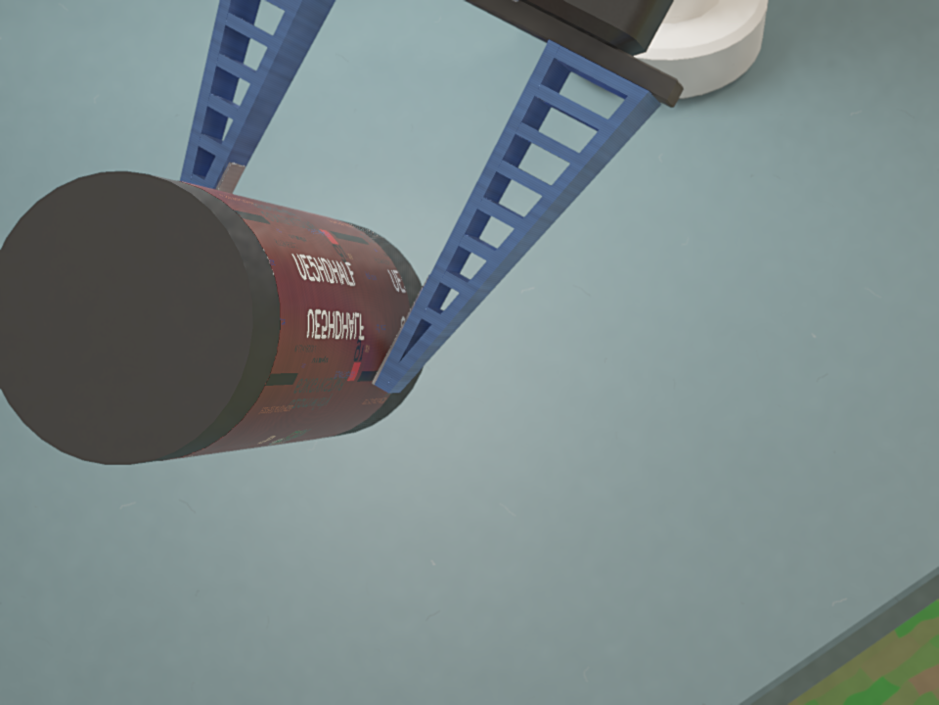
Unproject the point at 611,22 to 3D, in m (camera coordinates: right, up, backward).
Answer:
(0.034, 0.078, -0.393)

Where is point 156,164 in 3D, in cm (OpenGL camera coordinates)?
(-16.4, 9.9, -87.0)

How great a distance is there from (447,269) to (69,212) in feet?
0.340

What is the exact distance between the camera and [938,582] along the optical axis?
2.318 feet

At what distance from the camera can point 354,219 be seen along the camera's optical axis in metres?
0.840

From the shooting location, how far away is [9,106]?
90.2 centimetres

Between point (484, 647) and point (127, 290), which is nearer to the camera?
point (127, 290)

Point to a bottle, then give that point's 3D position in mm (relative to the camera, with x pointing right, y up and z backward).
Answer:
[193,320], at (-56, 6, -335)

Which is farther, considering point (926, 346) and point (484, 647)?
point (926, 346)

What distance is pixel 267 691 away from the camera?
0.667m

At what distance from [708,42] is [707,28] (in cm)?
1.1

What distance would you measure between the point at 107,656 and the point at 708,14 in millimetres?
461

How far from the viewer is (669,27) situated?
2.887ft

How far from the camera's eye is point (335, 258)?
392mm

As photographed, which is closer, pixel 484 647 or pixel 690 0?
pixel 484 647

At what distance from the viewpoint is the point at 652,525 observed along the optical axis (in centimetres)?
71.6

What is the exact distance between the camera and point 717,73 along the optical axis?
0.886 meters

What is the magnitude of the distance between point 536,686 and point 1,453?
26.6 centimetres
